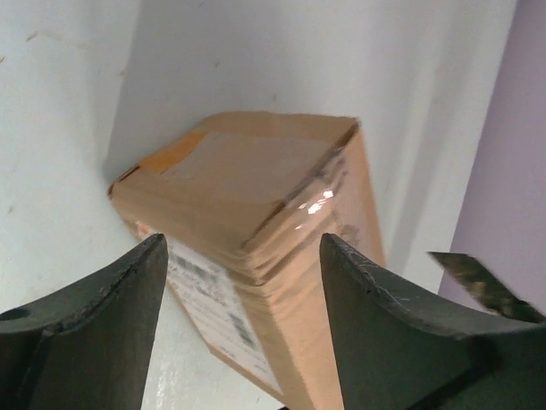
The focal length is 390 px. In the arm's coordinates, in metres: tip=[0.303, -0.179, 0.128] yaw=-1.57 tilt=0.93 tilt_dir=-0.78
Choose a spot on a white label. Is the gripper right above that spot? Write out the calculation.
White label: at (197, 277)
Where the gripper would land: (224, 234)
Error right in the image ≈ 0.011 m, after correcting for the viewing angle (in raw pixels, the point is left of the landing spot)
Error up in the image ≈ -0.038 m
Image right, in the arm's axes = (cos(yaw), sin(yaw)) = (cos(-1.57), sin(-1.57)) = (0.001, -1.000)
Image up, in the arm's axes = (-sin(yaw), cos(yaw)) = (1.000, 0.001)
Move = error right × image right + error up × image up = 0.011 × (0.001, -1.000) + (-0.038) × (1.000, 0.001) = (-0.038, -0.011) m
New position = tip + move = (0.303, -0.179) + (-0.038, -0.011) = (0.265, -0.190) m
Length of the move = √((-0.038)² + (-0.011)²) = 0.040 m
Lined up (within 0.02 m)? 0.040 ≥ 0.02, so no
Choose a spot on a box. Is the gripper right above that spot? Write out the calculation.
Box: at (256, 185)
Where the gripper would land: (224, 234)
Error right in the image ≈ 0.026 m
Error up in the image ≈ 0.014 m
Image right, in the arm's axes = (cos(yaw), sin(yaw)) = (cos(-1.57), sin(-1.57)) = (0.001, -1.000)
Image up, in the arm's axes = (-sin(yaw), cos(yaw)) = (1.000, 0.001)
Move = error right × image right + error up × image up = 0.026 × (0.001, -1.000) + 0.014 × (1.000, 0.001) = (0.014, -0.026) m
New position = tip + move = (0.303, -0.179) + (0.014, -0.026) = (0.317, -0.205) m
Length of the move = √(0.014² + (-0.026)²) = 0.030 m
Lined up (within 0.02 m)? 0.030 ≥ 0.02, so no
